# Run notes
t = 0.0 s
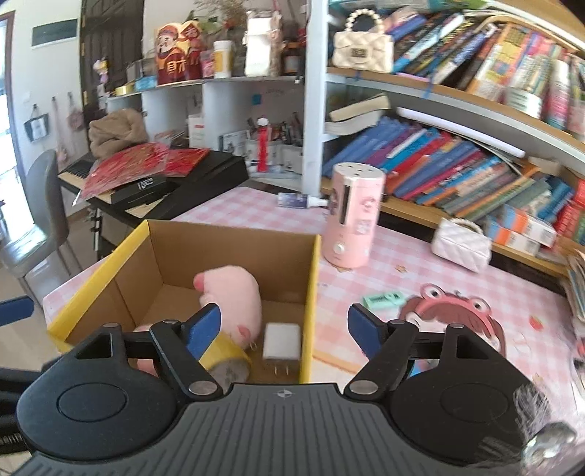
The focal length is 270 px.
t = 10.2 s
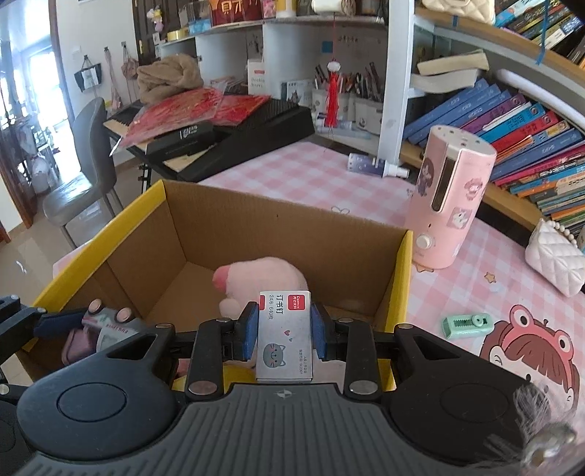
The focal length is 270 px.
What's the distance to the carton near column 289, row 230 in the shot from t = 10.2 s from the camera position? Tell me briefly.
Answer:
Roughly 9.0 inches.
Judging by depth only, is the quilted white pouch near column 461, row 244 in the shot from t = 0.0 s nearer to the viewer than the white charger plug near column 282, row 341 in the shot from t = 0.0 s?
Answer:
no
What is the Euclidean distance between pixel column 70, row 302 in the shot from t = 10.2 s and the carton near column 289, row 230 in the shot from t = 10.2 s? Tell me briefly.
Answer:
About 7.7 inches, straight-line.
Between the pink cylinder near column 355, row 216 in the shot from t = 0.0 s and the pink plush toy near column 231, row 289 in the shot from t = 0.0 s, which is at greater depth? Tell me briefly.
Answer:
Farther: the pink cylinder
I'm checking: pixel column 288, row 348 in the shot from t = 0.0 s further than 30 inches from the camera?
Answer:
no
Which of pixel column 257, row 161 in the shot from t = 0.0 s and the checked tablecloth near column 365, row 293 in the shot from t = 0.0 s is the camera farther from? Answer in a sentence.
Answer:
The farther one is pixel column 257, row 161 in the shot from t = 0.0 s.
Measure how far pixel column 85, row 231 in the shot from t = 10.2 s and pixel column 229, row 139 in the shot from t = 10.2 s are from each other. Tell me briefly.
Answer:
About 65.2 inches apart.
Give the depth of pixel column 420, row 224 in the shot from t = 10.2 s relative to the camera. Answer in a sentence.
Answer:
I'd say 11.3 inches.
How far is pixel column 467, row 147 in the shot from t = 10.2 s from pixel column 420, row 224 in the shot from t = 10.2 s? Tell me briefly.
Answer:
Somewhere around 4.2 inches.
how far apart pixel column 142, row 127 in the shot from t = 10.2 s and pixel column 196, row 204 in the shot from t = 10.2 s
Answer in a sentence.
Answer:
It comes to 24.5 inches.
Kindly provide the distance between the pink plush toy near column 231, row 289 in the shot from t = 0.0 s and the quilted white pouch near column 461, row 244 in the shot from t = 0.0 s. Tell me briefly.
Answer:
About 16.3 inches apart.
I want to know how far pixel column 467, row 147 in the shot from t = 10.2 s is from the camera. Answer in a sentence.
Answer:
That's 8.1 inches.
